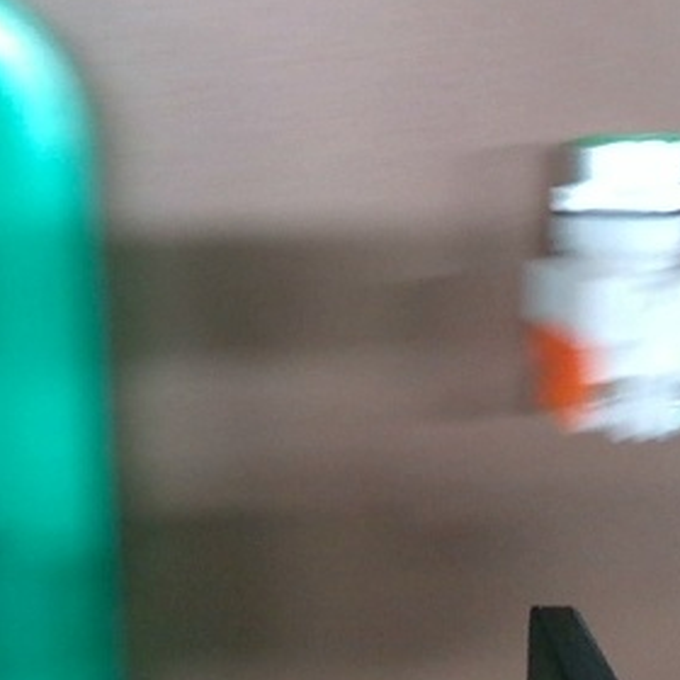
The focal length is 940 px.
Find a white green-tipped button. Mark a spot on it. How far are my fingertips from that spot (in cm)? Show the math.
Where the fingertips would meet: pixel (254, 626), depth ≈ 16.4 cm
White green-tipped button: pixel (635, 297), depth ≈ 19.5 cm
Ahead = object depth - fingertip depth = 19.5 - 16.4 = 3.1 cm
Right of the fingertips ≈ 7.7 cm
Down from the fingertips ≈ -5.7 cm
Distance = √(ahead² + right² + down²) = √(3.1² + 7.7² + (-5.7)²) = 10.1 cm
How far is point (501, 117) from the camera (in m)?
0.219
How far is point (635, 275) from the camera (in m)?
0.195
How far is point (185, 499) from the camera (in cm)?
22.3
